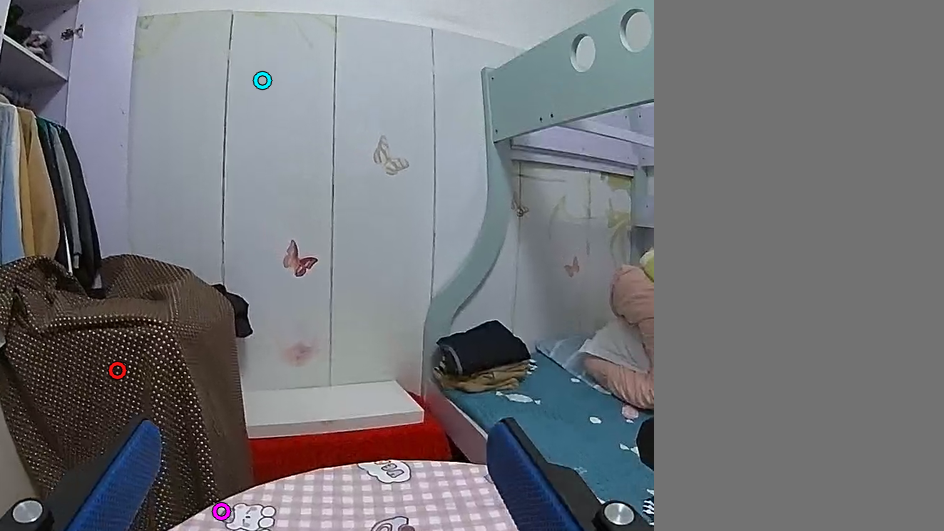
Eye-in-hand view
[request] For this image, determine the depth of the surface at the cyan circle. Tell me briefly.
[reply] About 5.0 ft from the camera.
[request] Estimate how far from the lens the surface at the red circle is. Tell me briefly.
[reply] Approximately 2.6 ft.
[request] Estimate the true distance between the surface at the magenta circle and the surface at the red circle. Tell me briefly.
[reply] My estimate is 1.5 ft.
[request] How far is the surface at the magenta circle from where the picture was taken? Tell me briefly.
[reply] It's 1.4 ft away.
